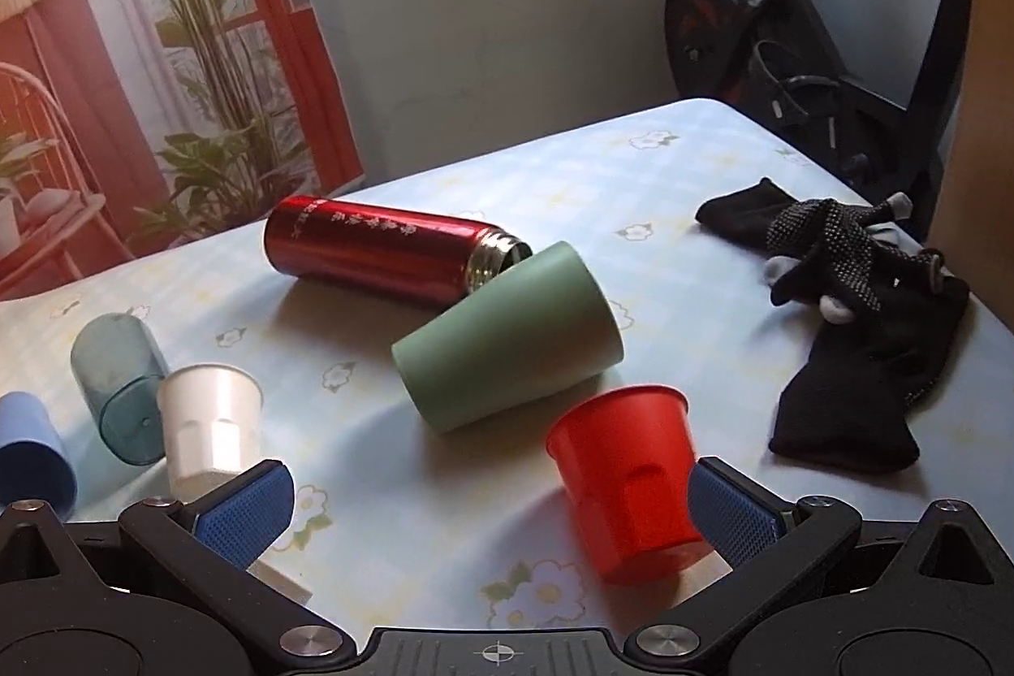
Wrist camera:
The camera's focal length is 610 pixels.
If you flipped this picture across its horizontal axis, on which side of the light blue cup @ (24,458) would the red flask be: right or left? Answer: Right.
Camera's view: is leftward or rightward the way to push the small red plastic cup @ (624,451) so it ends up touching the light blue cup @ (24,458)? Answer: Leftward.
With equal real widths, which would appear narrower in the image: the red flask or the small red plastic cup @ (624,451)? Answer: The red flask.
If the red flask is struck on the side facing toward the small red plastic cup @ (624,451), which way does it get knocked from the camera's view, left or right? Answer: Left.
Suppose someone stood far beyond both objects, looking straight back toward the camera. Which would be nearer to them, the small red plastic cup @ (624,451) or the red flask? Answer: The red flask.
